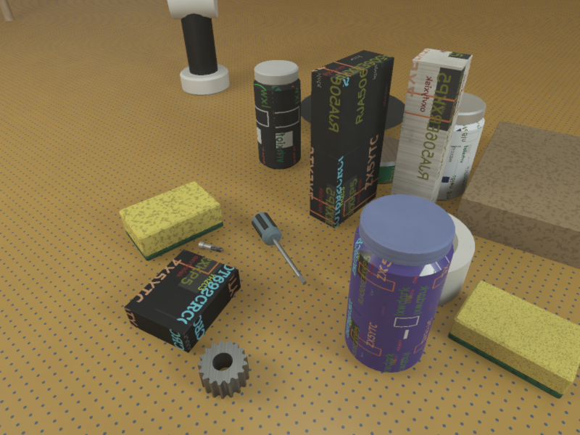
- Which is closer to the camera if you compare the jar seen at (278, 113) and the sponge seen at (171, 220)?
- the sponge
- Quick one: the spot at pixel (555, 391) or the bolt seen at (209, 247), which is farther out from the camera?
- the bolt seen at (209, 247)
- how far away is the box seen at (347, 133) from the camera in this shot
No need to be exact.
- 43 centimetres
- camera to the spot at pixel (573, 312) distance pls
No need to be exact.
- 40 centimetres
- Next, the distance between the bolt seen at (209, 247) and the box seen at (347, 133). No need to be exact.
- 20 centimetres
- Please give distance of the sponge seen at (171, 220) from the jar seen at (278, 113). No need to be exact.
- 20 centimetres
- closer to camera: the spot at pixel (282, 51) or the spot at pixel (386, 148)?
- the spot at pixel (386, 148)
